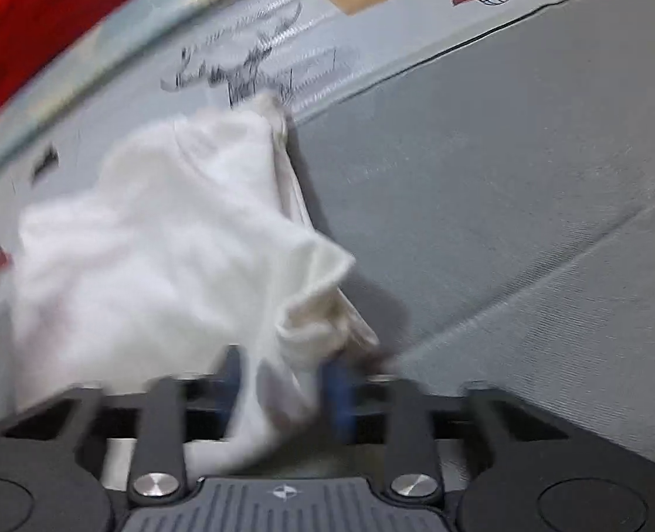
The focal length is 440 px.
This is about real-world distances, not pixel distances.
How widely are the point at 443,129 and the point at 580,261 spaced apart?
0.458ft

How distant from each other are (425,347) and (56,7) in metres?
0.90

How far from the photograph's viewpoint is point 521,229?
243mm

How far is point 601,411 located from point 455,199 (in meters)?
0.15

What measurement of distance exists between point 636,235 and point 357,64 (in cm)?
28.1

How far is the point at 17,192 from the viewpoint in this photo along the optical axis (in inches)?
20.75

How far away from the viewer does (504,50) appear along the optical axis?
0.32 metres

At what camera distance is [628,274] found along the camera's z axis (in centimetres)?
20.4

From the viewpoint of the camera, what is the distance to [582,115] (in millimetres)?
264

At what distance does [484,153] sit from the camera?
10.96 inches

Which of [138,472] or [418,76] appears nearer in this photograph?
[138,472]

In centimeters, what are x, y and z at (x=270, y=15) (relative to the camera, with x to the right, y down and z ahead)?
(-6.8, -32.2, 49.7)

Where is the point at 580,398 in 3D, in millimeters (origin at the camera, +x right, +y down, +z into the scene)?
(127, 66, 186)

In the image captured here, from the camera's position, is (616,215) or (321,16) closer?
(616,215)

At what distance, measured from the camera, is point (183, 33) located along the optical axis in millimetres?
570

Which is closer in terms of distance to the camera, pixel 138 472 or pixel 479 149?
pixel 138 472

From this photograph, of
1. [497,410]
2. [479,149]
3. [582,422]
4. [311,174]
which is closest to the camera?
[497,410]

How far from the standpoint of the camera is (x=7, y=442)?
0.06m

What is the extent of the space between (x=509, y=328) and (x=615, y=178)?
125 millimetres

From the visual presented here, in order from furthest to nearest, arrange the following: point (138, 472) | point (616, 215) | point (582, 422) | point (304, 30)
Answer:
1. point (304, 30)
2. point (616, 215)
3. point (582, 422)
4. point (138, 472)

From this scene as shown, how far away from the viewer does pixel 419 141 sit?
0.30 m

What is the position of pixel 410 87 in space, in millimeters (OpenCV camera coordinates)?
(71, -146, 336)

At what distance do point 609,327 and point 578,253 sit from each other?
0.05 meters
